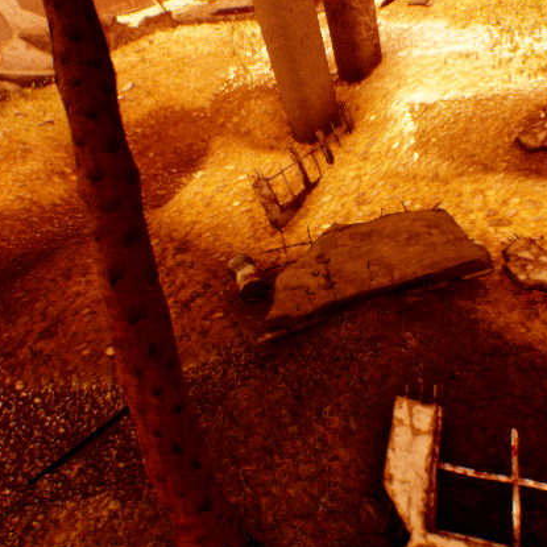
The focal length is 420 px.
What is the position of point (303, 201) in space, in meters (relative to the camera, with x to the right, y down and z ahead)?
(0.86, -1.94, 11.14)

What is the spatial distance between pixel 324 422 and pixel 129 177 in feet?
11.1

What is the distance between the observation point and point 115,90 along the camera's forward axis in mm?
3069

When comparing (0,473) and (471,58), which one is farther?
(471,58)

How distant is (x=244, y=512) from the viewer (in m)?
3.99

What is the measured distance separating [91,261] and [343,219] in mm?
6595

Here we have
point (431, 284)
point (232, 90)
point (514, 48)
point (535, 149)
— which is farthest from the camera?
point (232, 90)

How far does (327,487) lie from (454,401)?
177 cm

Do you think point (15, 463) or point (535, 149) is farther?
point (535, 149)

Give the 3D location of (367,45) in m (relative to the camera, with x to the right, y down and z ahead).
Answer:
(3.15, -7.58, 13.44)

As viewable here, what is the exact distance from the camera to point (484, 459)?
4.34 m

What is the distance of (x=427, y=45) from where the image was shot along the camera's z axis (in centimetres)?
1379

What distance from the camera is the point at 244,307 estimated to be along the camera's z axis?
8.30m

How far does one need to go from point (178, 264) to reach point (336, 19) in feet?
30.4

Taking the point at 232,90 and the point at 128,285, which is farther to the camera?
the point at 232,90

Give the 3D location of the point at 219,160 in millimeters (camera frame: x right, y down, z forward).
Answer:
(-1746, -3885, 14609)

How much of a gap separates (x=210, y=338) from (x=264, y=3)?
8882 mm

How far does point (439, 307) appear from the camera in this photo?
20.1 feet

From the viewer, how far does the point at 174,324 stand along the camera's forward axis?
27.9ft

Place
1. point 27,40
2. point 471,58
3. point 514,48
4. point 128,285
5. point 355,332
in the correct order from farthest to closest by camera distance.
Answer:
1. point 27,40
2. point 471,58
3. point 514,48
4. point 355,332
5. point 128,285

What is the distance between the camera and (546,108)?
876 centimetres

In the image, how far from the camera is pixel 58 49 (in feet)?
9.71

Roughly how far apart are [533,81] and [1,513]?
12.9 meters
